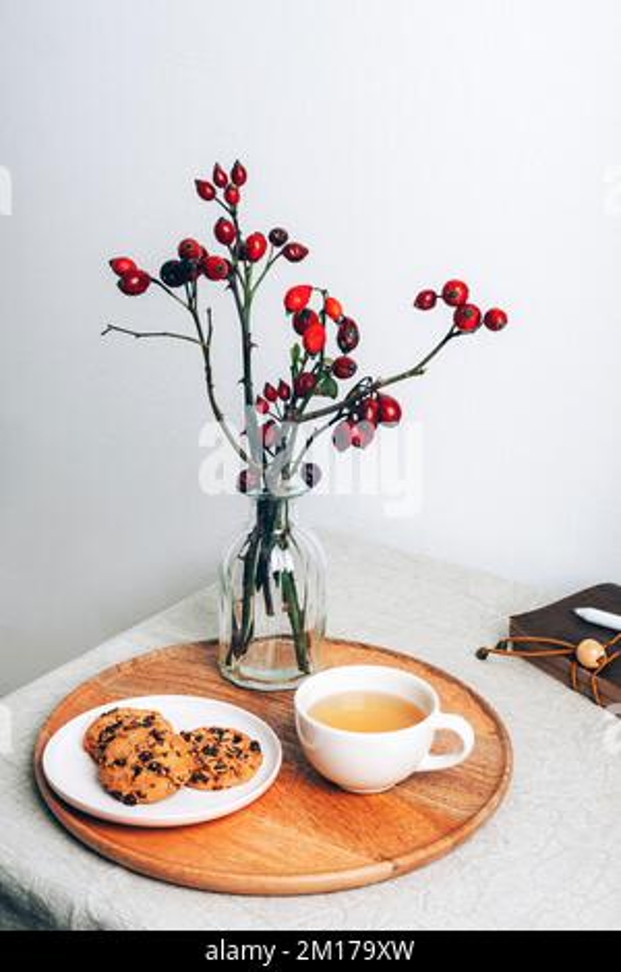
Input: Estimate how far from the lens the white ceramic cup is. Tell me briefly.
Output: Around 1.1 meters.
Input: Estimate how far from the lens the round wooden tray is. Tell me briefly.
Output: Around 1.1 meters.
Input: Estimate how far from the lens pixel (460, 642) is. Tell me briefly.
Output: Around 1.4 meters.
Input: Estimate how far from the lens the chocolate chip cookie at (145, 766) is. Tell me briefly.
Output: Around 1.1 meters.
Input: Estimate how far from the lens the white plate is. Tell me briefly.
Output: Around 1.1 meters.
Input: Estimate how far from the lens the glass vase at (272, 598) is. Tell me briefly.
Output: Around 1.3 meters.
